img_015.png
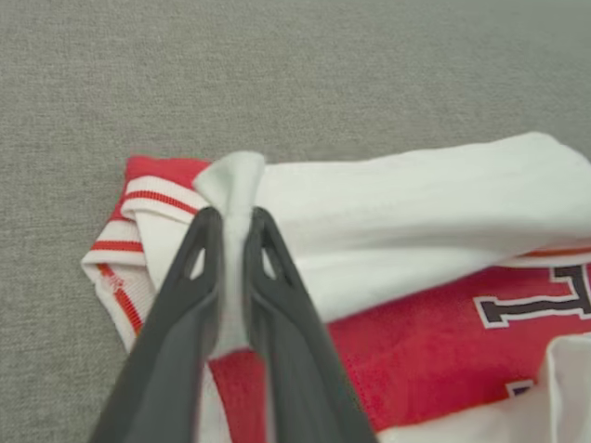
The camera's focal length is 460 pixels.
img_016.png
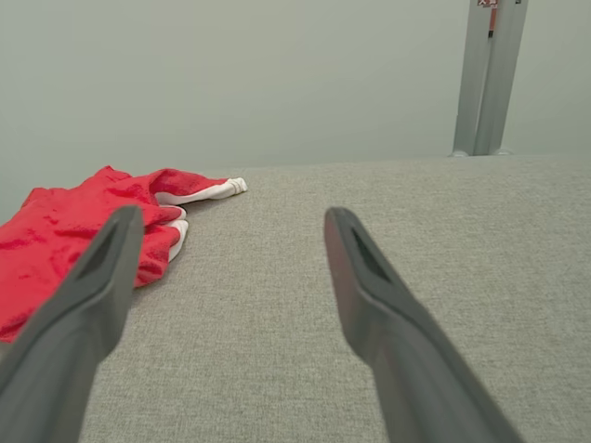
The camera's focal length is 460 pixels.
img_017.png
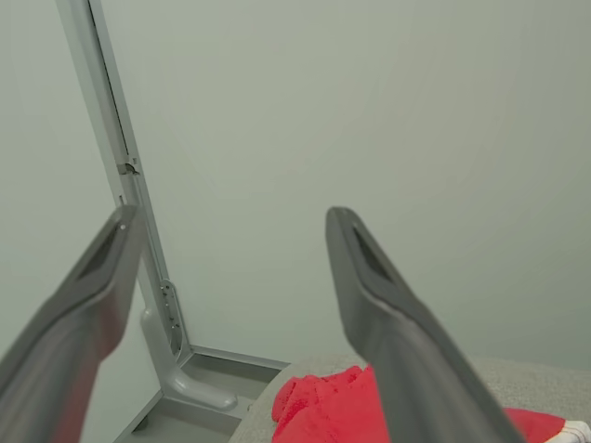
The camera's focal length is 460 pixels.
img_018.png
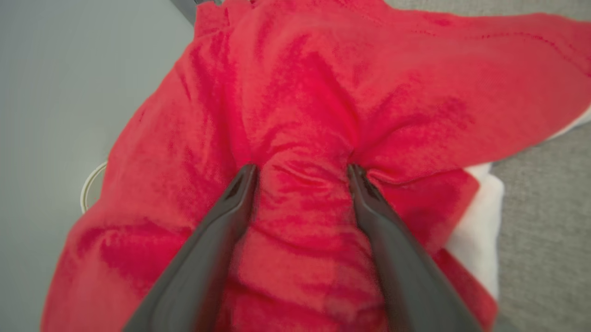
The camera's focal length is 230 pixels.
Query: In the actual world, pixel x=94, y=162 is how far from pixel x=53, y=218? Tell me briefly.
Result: approx 132 mm
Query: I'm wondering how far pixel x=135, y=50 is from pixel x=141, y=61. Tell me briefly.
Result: approx 27 mm
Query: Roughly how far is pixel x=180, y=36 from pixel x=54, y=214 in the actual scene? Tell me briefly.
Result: About 482 mm.
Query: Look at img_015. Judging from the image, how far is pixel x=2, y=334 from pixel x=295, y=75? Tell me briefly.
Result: 190 mm
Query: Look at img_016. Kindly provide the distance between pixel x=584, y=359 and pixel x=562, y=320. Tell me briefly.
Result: They're about 27 mm apart.
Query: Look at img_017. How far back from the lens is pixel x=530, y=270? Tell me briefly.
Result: Pixel x=530, y=270 sits about 681 mm away.
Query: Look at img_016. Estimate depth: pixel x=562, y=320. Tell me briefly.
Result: 284 mm.
